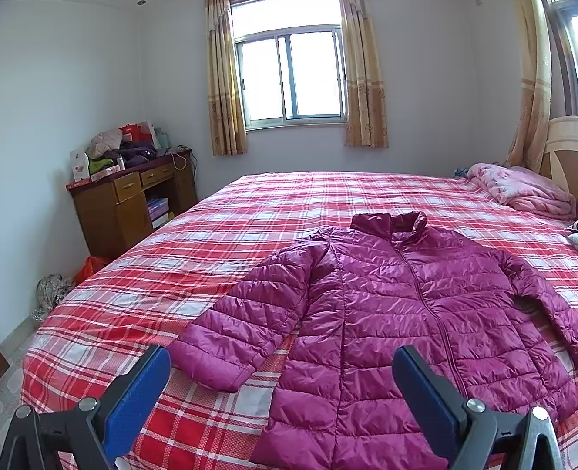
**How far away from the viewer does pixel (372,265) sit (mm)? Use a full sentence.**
Measured from the camera, pixel (372,265) is 509 millimeters away.

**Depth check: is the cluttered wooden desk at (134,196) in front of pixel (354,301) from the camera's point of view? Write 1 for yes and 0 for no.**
0

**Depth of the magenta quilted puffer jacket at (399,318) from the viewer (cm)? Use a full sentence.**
The z-distance from the camera to the magenta quilted puffer jacket at (399,318) is 36.2 centimeters.

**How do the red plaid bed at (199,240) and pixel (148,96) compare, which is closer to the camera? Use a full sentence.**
Of the two, the red plaid bed at (199,240) and pixel (148,96), the one nearest the camera is the red plaid bed at (199,240).

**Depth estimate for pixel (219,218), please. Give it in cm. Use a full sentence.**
The range from the camera to pixel (219,218) is 90.9 centimeters.

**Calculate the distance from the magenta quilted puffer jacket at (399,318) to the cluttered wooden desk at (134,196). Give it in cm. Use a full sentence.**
The distance of the magenta quilted puffer jacket at (399,318) from the cluttered wooden desk at (134,196) is about 199.8 centimeters.

